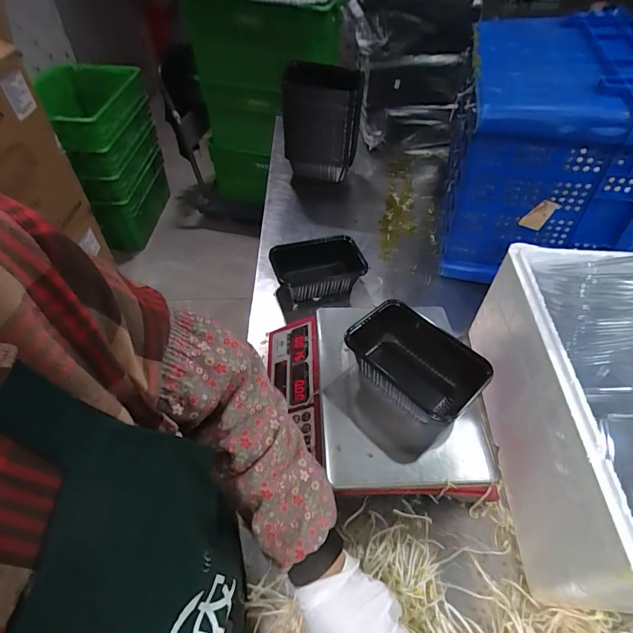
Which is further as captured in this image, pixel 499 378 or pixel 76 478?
pixel 499 378

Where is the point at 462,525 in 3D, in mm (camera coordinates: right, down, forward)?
(205, 293, 564)

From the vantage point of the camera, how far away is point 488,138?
2.168 feet

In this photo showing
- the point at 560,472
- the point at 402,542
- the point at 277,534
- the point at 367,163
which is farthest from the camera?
the point at 367,163

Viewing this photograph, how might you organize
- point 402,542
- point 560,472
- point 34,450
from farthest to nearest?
1. point 402,542
2. point 560,472
3. point 34,450

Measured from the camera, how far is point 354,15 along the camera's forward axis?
1008 mm

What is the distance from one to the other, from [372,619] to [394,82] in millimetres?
1208

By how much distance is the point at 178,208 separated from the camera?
2489 millimetres

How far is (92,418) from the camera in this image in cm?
24.1

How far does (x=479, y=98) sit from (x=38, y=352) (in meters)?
0.75

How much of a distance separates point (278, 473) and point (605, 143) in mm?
684

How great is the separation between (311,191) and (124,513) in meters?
1.06

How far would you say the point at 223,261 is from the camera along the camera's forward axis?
2.17 meters

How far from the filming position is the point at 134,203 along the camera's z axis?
2.00 metres

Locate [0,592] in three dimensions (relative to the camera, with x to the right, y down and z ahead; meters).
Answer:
(-0.154, 0.134, 0.196)

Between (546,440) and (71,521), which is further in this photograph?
(546,440)

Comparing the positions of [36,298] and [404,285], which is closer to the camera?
[36,298]

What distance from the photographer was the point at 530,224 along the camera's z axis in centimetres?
76.3

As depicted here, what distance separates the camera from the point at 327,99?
36.43 inches

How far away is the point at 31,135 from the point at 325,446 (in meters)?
1.20

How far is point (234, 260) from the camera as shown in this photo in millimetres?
2158

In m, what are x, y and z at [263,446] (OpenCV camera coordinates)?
(-0.052, 0.126, 0.391)

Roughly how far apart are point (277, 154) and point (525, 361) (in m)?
0.91
